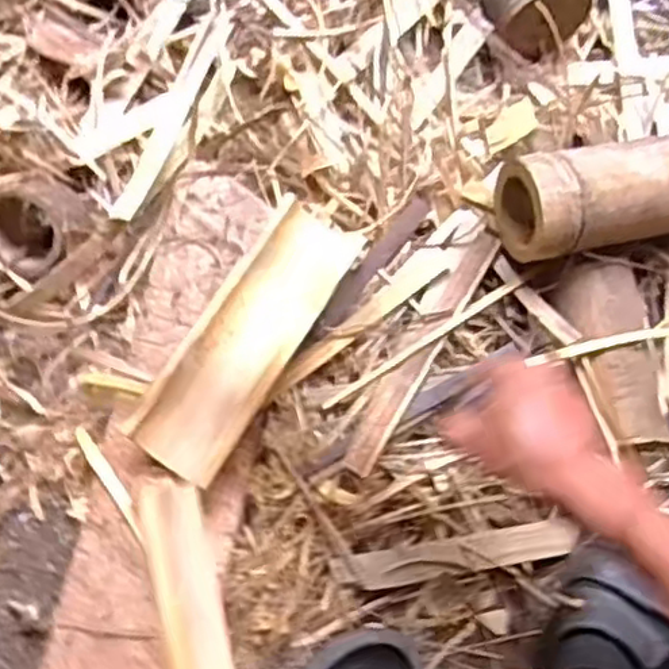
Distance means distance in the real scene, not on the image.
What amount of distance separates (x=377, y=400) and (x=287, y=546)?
0.450ft

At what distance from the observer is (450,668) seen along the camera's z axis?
0.663m

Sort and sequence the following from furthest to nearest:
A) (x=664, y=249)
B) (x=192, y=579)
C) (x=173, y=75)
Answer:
(x=173, y=75) > (x=664, y=249) > (x=192, y=579)

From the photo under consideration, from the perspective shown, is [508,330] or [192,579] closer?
[192,579]

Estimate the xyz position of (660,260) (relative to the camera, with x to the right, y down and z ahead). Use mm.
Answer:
(281, -61, 728)

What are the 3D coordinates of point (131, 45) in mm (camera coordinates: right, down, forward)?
(-188, -263, 825)

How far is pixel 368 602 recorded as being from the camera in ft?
2.202

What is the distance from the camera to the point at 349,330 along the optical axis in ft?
2.225

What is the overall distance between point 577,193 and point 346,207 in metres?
0.194

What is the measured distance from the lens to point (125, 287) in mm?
743

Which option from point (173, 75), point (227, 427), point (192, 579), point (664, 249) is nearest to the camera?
point (192, 579)

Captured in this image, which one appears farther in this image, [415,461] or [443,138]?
[443,138]

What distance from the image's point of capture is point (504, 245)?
0.699 metres

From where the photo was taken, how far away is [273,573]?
0.641 meters

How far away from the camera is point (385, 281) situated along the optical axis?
69.8cm

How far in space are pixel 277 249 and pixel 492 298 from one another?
0.182 meters

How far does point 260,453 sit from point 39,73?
0.446 meters

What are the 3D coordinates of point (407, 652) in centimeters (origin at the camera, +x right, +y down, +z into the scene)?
(5.8, 25.2, 63.0)

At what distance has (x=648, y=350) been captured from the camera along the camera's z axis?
0.687 m

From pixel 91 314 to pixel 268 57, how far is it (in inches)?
10.83

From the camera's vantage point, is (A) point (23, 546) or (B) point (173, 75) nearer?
(A) point (23, 546)

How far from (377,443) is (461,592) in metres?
0.143

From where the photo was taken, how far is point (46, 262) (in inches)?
29.12
